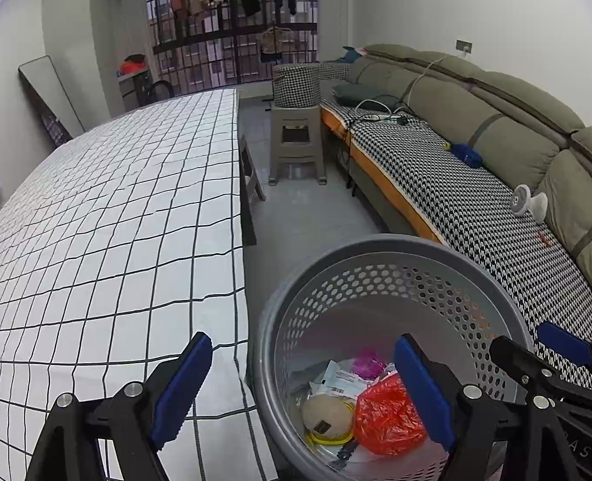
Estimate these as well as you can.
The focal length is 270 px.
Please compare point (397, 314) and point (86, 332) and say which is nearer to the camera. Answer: Point (86, 332)
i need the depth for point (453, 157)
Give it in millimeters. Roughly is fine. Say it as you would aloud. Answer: One thousand forty-eight millimetres
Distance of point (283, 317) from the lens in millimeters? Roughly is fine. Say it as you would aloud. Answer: Two hundred thirty millimetres
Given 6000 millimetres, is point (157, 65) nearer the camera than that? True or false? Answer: True
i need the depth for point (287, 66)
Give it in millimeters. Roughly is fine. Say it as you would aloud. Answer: One thousand three hundred two millimetres
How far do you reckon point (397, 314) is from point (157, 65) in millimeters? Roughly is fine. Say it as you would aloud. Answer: Four thousand one hundred thirty millimetres
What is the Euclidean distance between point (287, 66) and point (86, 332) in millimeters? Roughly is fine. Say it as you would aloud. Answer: One thousand five hundred sixty-six millimetres
